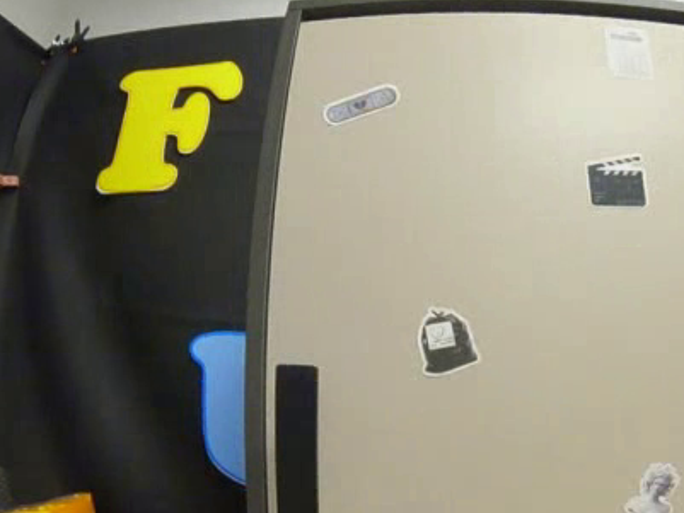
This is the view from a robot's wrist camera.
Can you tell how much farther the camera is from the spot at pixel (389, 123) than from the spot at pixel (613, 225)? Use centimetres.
About 6.7 cm.
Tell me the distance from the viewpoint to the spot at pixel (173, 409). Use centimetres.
About 89.5 cm.
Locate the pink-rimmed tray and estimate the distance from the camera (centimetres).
No pink-rimmed tray visible.
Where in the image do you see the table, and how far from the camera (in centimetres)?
Table not visible.
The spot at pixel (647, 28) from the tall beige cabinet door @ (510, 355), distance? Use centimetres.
About 33.9 cm.
